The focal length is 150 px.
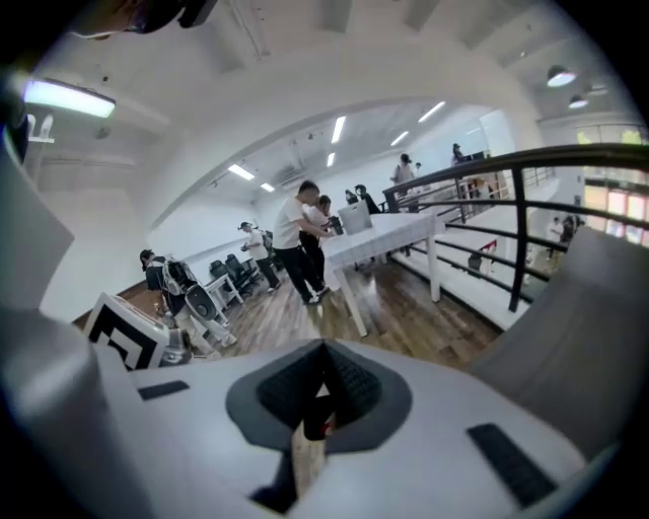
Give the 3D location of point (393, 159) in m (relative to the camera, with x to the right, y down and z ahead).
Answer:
(2.739, -4.164, 5.183)

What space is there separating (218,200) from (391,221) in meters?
5.081

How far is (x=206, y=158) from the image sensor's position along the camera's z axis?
1396 millimetres

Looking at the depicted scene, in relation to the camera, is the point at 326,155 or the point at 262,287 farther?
the point at 326,155

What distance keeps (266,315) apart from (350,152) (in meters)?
6.058

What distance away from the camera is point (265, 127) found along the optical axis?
4.458 ft

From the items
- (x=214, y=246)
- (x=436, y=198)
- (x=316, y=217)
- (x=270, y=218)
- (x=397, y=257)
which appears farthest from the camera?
(x=270, y=218)

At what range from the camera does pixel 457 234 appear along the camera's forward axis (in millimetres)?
1900

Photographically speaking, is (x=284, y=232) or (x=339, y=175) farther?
(x=339, y=175)

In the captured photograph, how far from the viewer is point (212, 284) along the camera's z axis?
246.2 centimetres

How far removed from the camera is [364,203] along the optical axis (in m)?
1.175

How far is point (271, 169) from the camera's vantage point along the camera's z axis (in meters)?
4.501

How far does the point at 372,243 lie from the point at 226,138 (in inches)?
81.54

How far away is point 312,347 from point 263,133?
2138 mm

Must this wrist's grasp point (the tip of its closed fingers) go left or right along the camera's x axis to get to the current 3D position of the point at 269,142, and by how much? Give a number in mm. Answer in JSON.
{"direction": "left", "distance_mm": 686}

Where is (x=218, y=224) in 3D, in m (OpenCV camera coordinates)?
(-3.063, -1.105, 3.799)

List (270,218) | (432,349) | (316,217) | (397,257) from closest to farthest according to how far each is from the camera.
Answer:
(432,349) < (316,217) < (397,257) < (270,218)

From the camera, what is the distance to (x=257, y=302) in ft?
9.316

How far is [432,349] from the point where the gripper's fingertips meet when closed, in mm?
1129

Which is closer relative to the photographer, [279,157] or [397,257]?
[397,257]

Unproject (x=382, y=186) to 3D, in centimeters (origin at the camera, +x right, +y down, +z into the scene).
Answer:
(223.8, -303.1, 544.7)

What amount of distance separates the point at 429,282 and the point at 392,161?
5932mm

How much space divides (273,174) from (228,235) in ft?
8.814

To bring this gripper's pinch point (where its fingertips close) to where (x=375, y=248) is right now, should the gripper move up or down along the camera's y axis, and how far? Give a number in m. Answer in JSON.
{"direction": "up", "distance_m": 0.143}

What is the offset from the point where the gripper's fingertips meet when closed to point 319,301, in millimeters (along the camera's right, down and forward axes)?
(-70, 456, 1884)

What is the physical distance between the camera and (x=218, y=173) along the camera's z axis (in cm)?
161.4

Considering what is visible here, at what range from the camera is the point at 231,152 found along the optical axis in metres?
1.417
